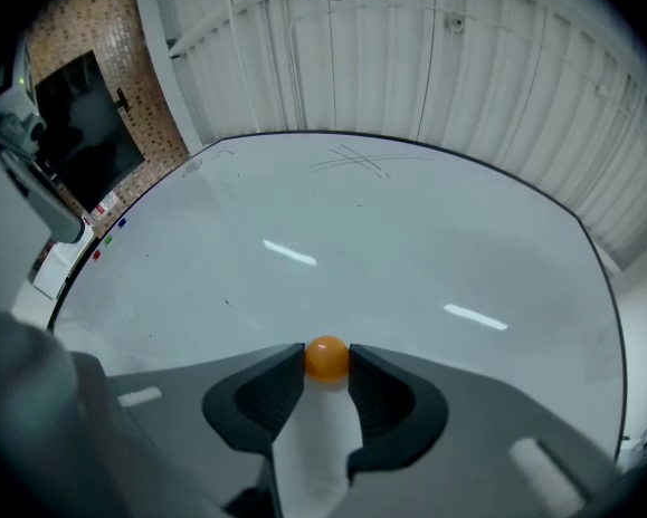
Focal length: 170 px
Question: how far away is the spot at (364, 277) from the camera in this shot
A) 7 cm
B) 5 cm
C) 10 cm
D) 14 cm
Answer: D

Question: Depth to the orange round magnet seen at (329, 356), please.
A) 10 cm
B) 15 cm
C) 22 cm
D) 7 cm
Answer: A

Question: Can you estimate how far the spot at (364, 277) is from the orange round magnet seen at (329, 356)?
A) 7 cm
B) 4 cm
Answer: A

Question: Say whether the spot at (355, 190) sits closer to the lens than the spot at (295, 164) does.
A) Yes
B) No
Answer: A

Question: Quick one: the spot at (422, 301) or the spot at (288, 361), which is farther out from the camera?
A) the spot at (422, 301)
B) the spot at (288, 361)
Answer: A

